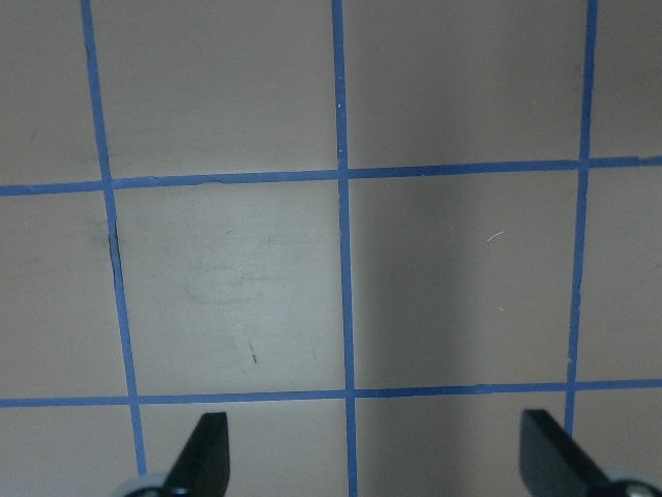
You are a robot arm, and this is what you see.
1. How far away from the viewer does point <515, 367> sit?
around 51.8 centimeters
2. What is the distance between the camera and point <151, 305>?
around 51.1 centimeters
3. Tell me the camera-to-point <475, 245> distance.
around 49.4 centimeters
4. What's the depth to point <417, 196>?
around 48.6 centimeters
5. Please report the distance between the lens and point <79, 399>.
around 53.2 centimeters
